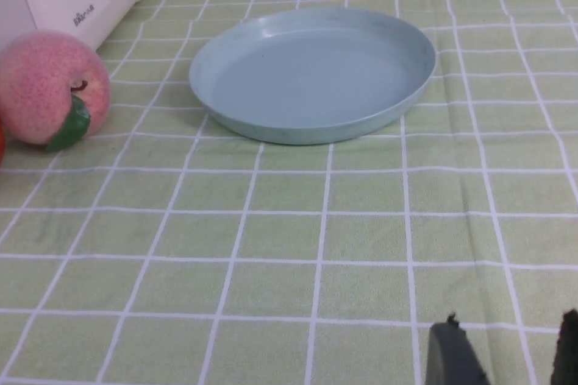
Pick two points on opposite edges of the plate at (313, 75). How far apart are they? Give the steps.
Physical span ≈ 18.4 cm
Opposite edges: (191, 87), (435, 64)
Span in pixels = sqrt((435 - 191)^2 + (87 - 64)^2) = 245 px
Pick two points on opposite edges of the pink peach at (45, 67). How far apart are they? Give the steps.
Physical span ≈ 6.6 cm
Opposite edges: (38, 30), (57, 131)
Span in pixels = sqrt((57 - 38)^2 + (131 - 30)^2) = 103 px
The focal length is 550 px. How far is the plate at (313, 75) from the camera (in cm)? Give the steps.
Depth = focal length * physical span / span in pixels = 550 * 18.4 / 245 = 41.3 cm
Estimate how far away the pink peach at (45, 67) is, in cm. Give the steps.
Depth = focal length * physical span / span in pixels = 550 * 6.6 / 103 = 35.2 cm
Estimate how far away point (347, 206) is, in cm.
32.8
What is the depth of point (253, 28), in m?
0.48
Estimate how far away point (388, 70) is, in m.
0.43
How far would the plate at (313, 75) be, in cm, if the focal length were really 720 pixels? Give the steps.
Depth = focal length * physical span / span in pixels = 720 * 18.4 / 245 = 54.1 cm
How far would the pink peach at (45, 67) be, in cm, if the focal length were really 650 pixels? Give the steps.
Depth = focal length * physical span / span in pixels = 650 * 6.6 / 103 = 41.7 cm
